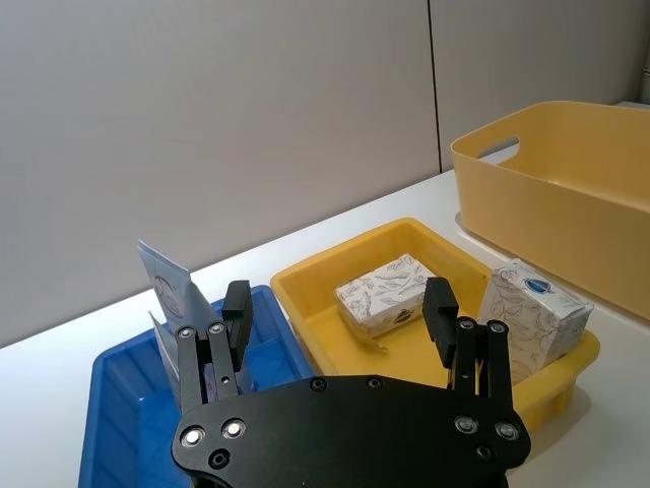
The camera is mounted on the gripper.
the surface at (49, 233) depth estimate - 46.8 centimetres
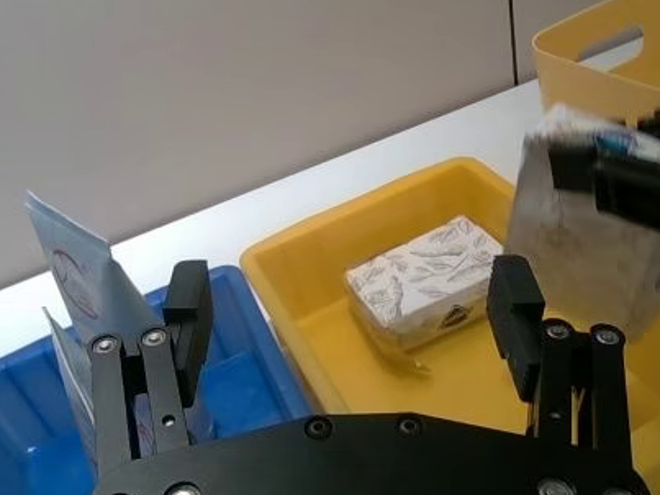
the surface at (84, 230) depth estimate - 27.5 centimetres
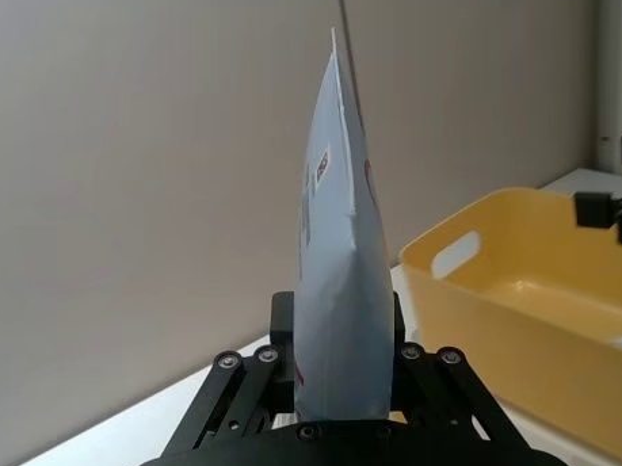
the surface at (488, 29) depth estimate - 71.6 centimetres
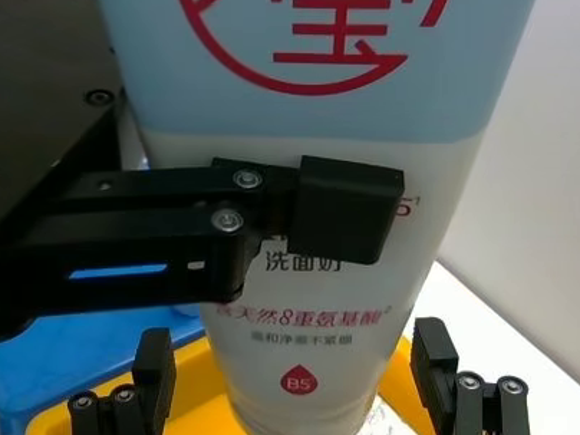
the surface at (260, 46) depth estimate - 8.9 centimetres
